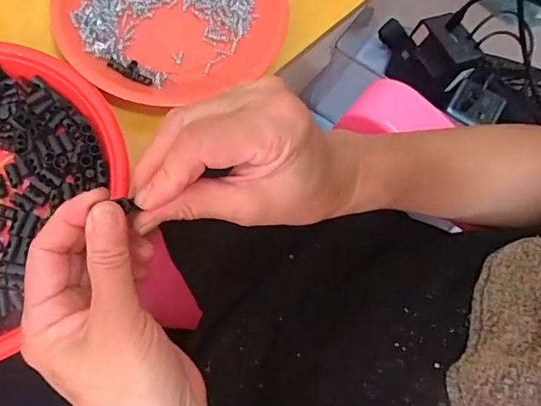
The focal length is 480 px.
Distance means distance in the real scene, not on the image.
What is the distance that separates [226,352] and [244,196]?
157mm

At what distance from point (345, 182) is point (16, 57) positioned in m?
0.270

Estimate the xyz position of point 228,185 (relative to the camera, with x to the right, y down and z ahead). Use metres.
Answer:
(-0.022, -0.009, 0.240)

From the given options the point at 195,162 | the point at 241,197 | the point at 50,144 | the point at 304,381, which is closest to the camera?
the point at 195,162

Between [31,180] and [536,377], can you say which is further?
[31,180]

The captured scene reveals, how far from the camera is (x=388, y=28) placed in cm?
65.0

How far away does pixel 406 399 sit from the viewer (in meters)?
0.267

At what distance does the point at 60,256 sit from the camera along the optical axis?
22.5 centimetres

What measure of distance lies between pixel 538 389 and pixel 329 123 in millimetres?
445

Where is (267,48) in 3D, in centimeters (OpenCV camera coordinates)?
(-0.4, -12.8, 38.9)

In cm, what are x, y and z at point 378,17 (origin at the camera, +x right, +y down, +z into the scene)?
(15.2, -27.1, 71.2)

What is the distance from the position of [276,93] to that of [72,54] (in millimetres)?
214

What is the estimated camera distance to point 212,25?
410mm

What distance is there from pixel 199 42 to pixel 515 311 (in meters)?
0.296

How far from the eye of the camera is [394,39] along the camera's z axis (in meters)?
0.646

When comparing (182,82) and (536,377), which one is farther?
(182,82)

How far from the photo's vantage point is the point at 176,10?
1.344 ft

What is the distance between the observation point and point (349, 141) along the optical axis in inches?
11.42

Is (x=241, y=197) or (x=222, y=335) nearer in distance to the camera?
(x=241, y=197)

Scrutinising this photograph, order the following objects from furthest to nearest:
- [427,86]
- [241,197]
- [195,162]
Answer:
[427,86], [241,197], [195,162]

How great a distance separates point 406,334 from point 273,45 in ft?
0.763

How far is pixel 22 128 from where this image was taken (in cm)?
34.1

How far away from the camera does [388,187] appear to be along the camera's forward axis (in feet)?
0.977
